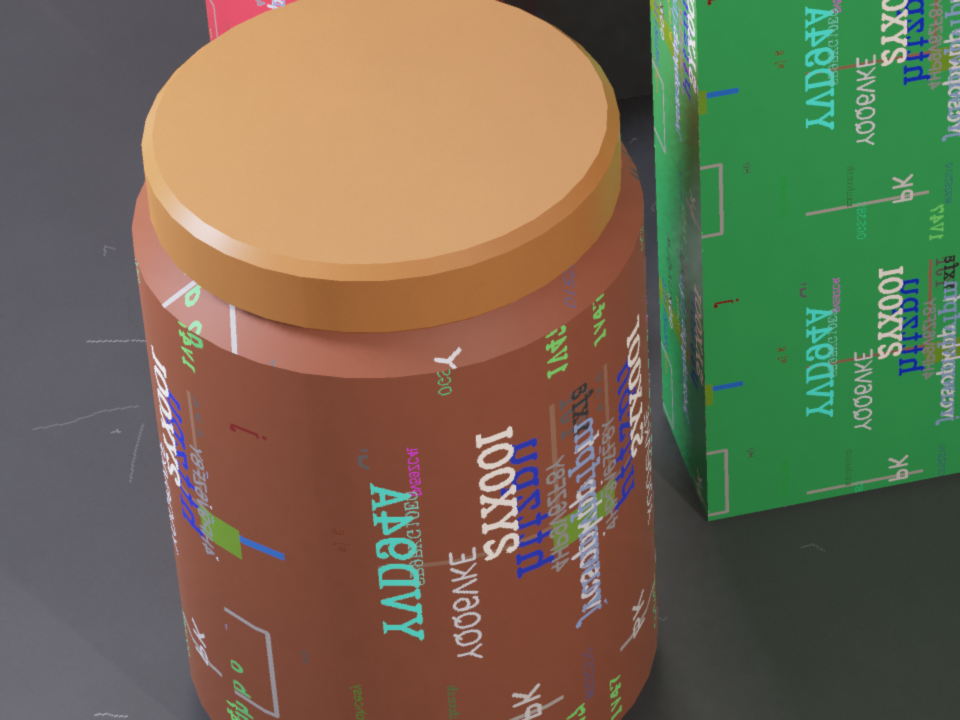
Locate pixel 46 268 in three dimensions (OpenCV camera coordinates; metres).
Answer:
(-0.093, -0.020, 0.911)

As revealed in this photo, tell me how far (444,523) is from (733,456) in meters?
0.111

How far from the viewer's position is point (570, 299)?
721 millimetres

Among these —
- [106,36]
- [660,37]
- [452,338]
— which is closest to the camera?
[452,338]

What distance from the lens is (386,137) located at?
2.388ft

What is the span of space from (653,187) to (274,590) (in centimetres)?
20.1

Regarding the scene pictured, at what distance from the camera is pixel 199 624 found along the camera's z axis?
2.561 feet

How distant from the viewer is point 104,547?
0.843m

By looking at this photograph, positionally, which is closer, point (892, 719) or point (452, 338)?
point (452, 338)

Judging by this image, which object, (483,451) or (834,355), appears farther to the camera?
(834,355)

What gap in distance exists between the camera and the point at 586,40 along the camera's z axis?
0.932 m

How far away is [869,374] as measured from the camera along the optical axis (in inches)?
32.43

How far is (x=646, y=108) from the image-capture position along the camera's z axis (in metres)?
0.943

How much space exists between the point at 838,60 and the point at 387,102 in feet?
0.294

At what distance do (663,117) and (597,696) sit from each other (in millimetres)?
112

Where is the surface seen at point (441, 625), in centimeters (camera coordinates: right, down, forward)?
(-0.7, 4.7, 74.9)

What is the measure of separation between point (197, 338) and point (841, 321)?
0.485ft

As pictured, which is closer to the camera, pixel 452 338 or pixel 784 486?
pixel 452 338

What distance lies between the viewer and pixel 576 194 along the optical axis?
2.345 ft

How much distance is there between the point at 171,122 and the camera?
0.734 meters

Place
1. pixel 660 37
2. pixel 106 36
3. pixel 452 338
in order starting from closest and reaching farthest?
pixel 452 338
pixel 660 37
pixel 106 36

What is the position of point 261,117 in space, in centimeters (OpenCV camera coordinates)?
(-3.8, -4.2, 73.4)

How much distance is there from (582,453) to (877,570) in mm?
107
